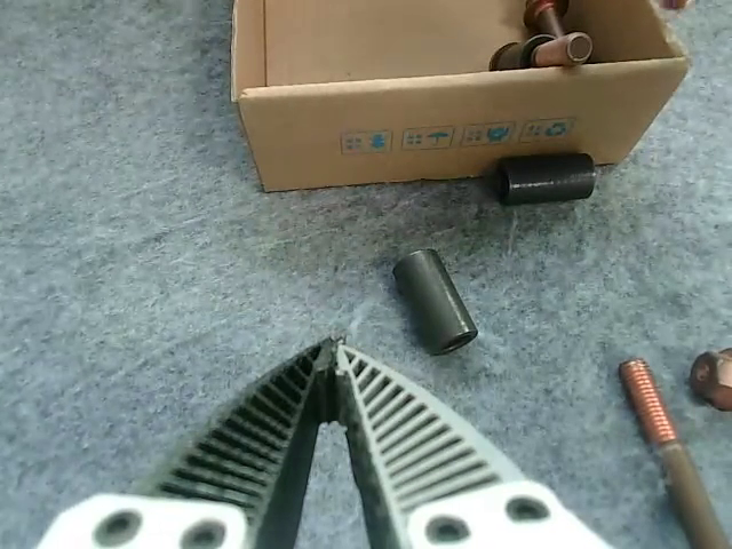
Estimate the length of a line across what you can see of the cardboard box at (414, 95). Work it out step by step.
Real size: about 15.0 cm
Edges: (232, 95), (670, 95)
Size in the image = 670 - 232 = 438 px
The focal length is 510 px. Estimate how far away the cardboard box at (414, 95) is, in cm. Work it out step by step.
Depth = focal length * real size / size in the image = 510 * 15.0 / 438 = 17.5 cm
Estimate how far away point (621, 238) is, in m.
0.198
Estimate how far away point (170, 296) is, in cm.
19.2
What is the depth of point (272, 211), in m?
0.208
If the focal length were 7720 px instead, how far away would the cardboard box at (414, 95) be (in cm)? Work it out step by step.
Depth = focal length * real size / size in the image = 7720 * 15.0 / 438 = 264.4 cm
